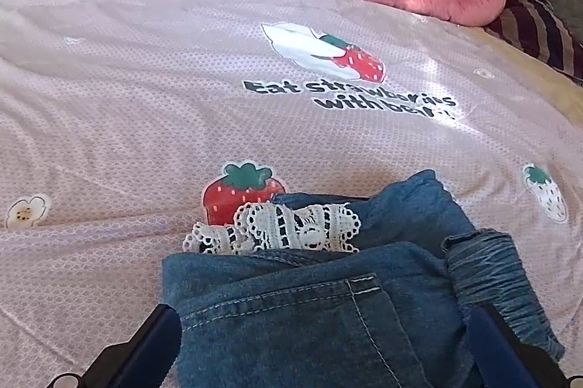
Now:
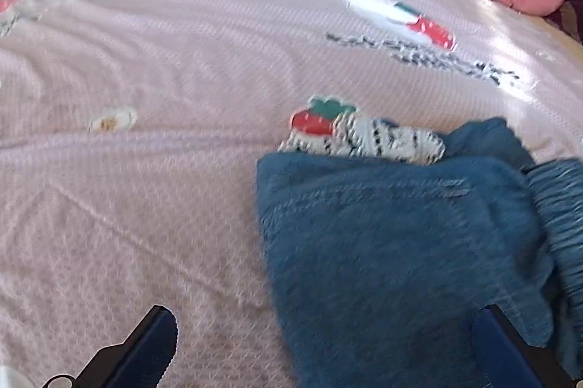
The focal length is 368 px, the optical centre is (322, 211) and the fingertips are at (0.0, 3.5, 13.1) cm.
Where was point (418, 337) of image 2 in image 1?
out of view
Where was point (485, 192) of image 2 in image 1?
[398, 286]
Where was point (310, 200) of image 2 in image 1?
[210, 315]
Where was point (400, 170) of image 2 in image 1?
[303, 272]
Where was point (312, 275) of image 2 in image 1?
out of view
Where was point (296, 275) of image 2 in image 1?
out of view
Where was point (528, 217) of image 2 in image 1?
[447, 308]
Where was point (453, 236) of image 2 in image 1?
[359, 348]
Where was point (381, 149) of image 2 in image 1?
[286, 239]
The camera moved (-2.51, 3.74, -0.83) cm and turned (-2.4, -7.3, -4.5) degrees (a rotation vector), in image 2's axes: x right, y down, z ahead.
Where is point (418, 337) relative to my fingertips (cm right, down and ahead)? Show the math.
Match in image 1: out of view, so can't triangulate
Depth by eye ≈ 11.4 cm
Right of the camera ≈ 3.2 cm
Down from the camera ≈ 4.2 cm
From the fingertips = (right, down, depth) − fingertips = (3.2, 4.2, 11.4) − (0.0, 3.5, 13.1) = (3.2, 0.7, -1.7) cm
Would the fingertips close on that exact spot? maybe
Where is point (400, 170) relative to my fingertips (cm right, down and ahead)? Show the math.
Match in image 1: (303, 272)
Lens distortion: small
Without the rotation = (303, 272) rotated by (2.4, 7.3, 4.5) degrees = (346, 256)
Disparity in y = 256 − 170 = 86 px
Pixels from centre = 256 − 211 = 45 px
Depth = (focal length × move down − pixels from centre × move ahead) / disparity = (368 × 3.74 − 45 × (-0.83)) / 86 = (1376.32 − (-37.35)) / 86 = 1413.67 / 86 = 16.4 cm
Right of the camera = (x − centre x) × depth / focal length = (400 − 322) × 16.4 / 368 = 3.5 cm
Down from the camera = (y − centre y) × depth / focal length = (170 − 211) × 16.4 / 368 = -1.8 cm
From the fingertips = (right, down, depth) − fingertips = (3.5, -1.8, 16.4) − (0.0, 3.5, 13.1) = (3.5, -5.3, 3.3) cm
Would the fingertips close on that exact spot? no
